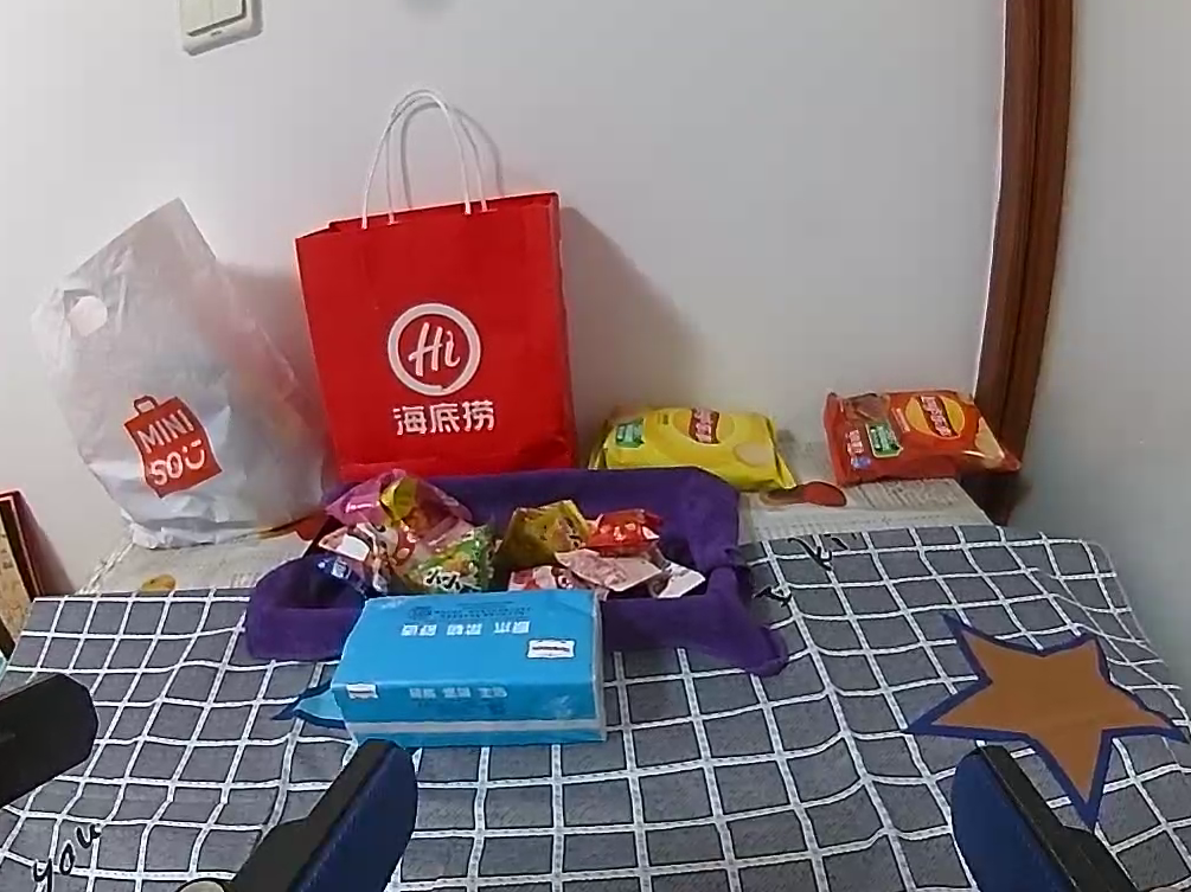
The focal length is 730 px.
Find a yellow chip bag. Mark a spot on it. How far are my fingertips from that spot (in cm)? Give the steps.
Where the fingertips would meet: pixel (693, 753), depth ≈ 12.9 cm
Yellow chip bag: pixel (732, 448), depth ≈ 69.1 cm
Ahead = object depth - fingertip depth = 69.1 - 12.9 = 56.2 cm
Right of the fingertips ≈ 4.3 cm
Down from the fingertips ≈ -13.5 cm
Total distance = √(ahead² + right² + down²) = √(56.2² + 4.3² + (-13.5)²) = 58.0 cm
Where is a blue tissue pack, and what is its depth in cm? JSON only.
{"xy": [503, 667], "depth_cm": 39.2}
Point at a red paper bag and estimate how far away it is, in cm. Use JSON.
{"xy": [436, 314], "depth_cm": 57.7}
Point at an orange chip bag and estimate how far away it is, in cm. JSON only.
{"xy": [878, 432], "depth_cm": 71.8}
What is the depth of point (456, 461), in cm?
64.9
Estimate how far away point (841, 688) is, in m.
0.45
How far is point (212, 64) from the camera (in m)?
0.48
